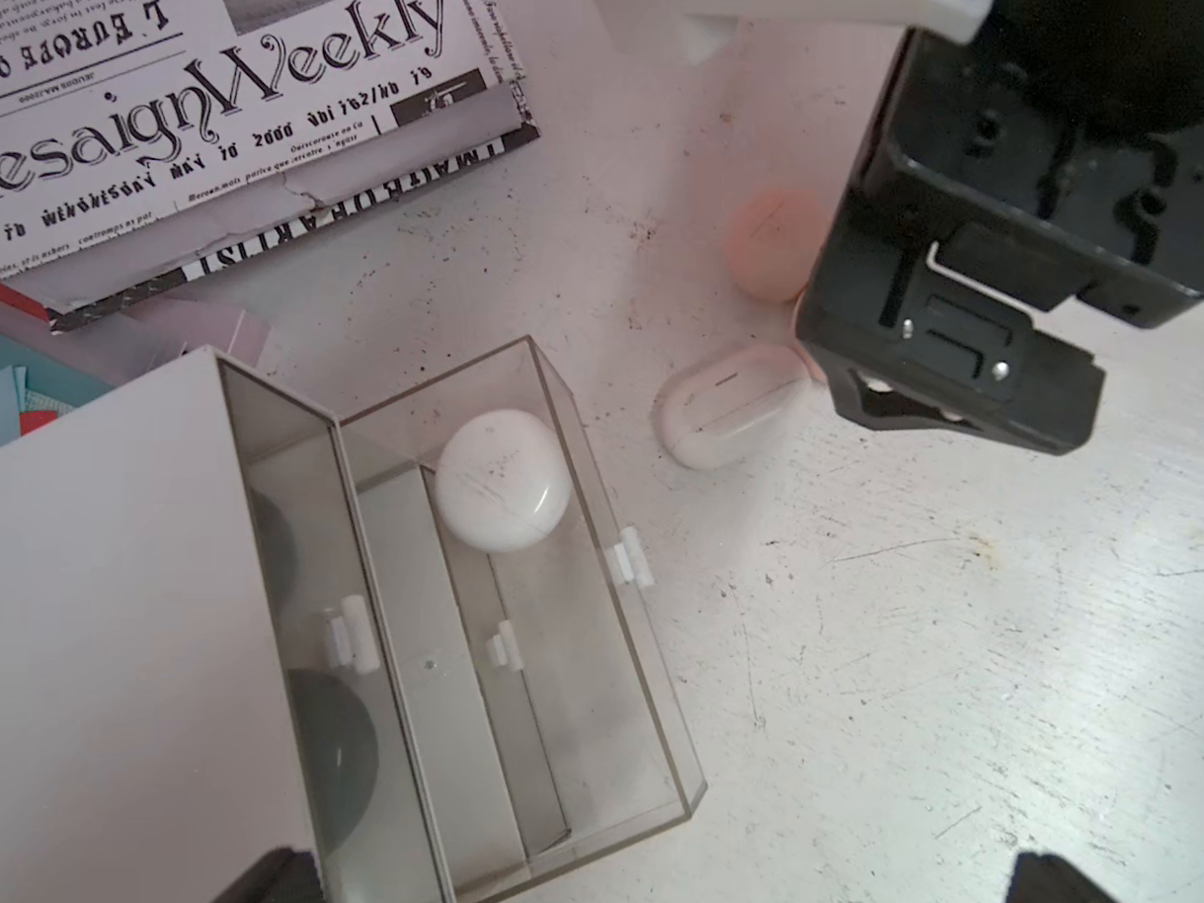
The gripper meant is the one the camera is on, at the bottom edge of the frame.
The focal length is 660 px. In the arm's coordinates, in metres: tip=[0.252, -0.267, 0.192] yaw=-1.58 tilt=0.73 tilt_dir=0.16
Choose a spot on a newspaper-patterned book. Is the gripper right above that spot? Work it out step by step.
Newspaper-patterned book: pixel (197, 112)
Where the gripper would land: (762, 764)
Gap right in the image: about -0.238 m
Gap up in the image: about 0.262 m
Image right, in the arm's axes = (cos(yaw), sin(yaw)) = (cos(-1.58), sin(-1.58)) = (-0.009, -1.000)
Image up, in the arm's axes = (-sin(yaw), cos(yaw)) = (1.000, -0.009)
Move = gap right * image right + gap up * image up = -0.238 * (-0.009, -1.000) + 0.262 * (1.000, -0.009) = (0.264, 0.236) m
Goal = tip + move = (0.252, -0.267) + (0.264, 0.236) = (0.516, -0.031) m
Distance to move = sqrt(0.264^2 + 0.236^2) = 0.354 m
Lined up (within 0.02 m)? 0.354 >= 0.02, so no
